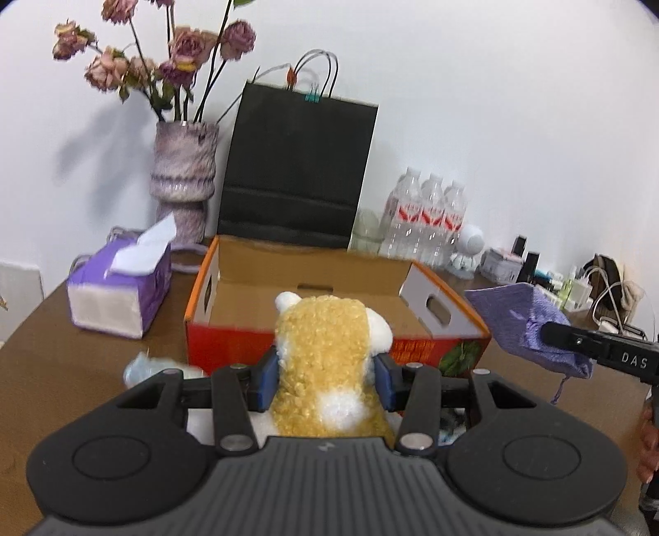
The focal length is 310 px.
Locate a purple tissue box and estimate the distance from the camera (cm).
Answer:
(119, 295), 27.1 cm

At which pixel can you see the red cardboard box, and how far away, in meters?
(230, 346), 0.251 meters

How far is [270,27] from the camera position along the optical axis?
0.490 m

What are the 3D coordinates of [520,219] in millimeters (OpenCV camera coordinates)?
(578, -175, 791)

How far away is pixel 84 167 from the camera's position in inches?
20.93

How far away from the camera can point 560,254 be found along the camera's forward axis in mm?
883

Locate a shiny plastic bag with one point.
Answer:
(144,367)

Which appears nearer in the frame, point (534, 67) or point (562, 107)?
point (534, 67)

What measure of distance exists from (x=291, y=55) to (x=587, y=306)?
111.2 centimetres

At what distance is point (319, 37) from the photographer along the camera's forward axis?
51.8 cm

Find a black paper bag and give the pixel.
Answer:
(296,173)

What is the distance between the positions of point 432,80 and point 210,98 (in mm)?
507

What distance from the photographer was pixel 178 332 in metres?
0.329

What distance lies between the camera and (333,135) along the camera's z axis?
523mm

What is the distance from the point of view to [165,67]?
0.331 m

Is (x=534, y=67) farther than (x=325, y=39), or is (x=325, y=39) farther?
(x=534, y=67)

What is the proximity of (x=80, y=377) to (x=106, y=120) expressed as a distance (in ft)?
1.974

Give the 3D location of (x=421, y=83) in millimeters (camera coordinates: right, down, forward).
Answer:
(216, -452, 594)

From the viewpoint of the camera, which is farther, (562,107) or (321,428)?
(562,107)

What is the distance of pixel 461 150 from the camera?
26.71 inches

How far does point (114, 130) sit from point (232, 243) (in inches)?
17.93
